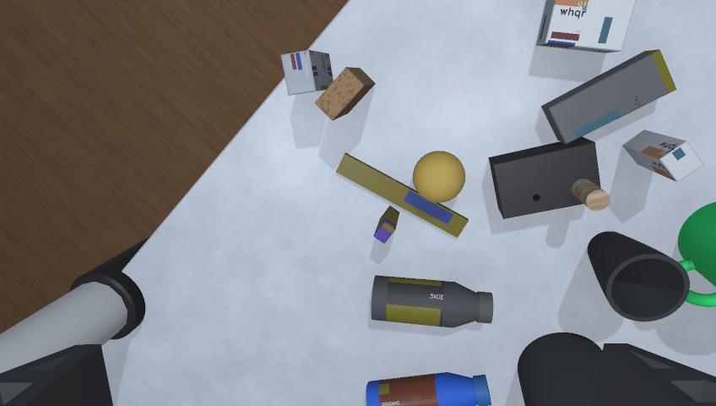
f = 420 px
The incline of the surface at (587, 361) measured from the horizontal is 88°.
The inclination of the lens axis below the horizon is 71°.
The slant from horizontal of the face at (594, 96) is 0°.
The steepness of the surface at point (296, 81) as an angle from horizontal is 0°.
